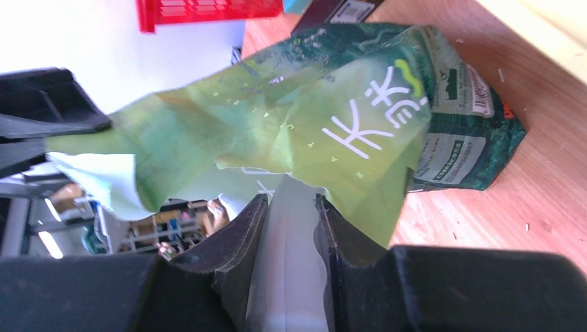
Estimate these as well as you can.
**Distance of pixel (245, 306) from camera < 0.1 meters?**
yes

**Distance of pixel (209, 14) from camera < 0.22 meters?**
no

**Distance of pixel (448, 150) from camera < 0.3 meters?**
yes

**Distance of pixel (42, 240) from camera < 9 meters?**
yes

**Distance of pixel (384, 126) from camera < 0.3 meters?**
yes

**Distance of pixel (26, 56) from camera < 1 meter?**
yes

